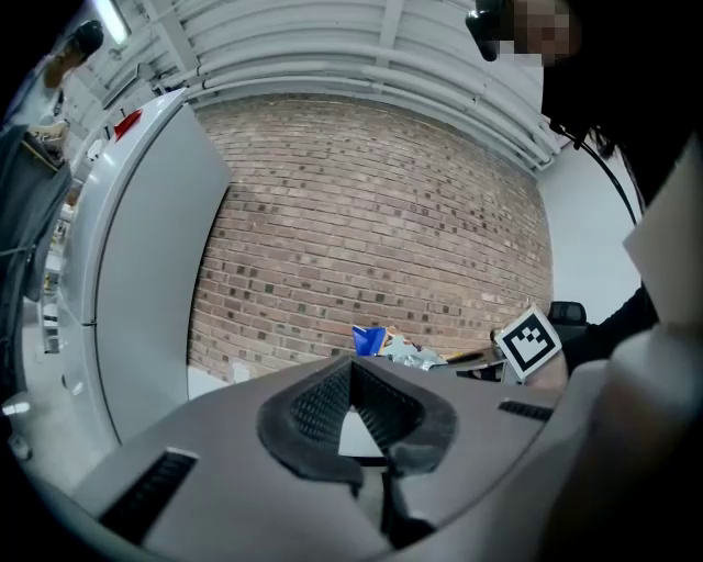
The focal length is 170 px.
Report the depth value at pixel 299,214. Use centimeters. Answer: 81.1 cm
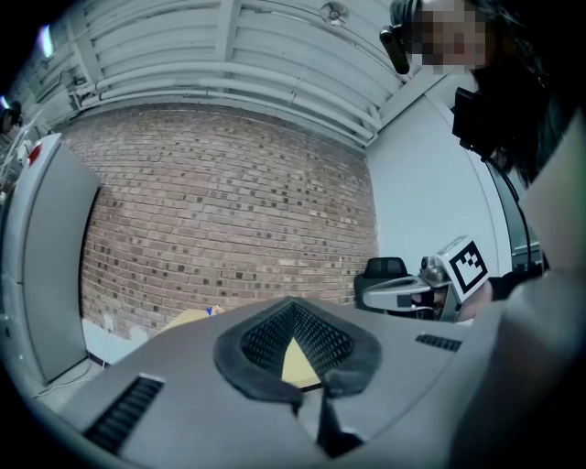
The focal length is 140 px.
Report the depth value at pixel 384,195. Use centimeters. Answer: 137.4 cm
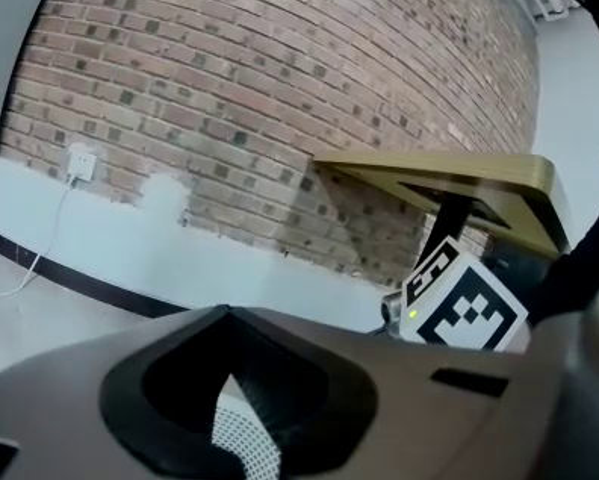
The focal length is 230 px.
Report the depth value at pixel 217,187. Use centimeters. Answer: 64.4 cm
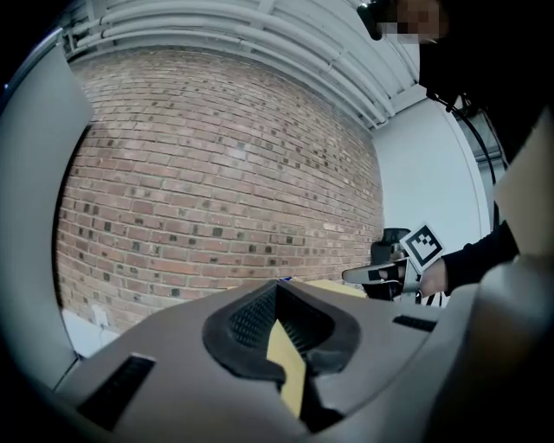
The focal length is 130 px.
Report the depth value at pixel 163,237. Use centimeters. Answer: 45.5 cm
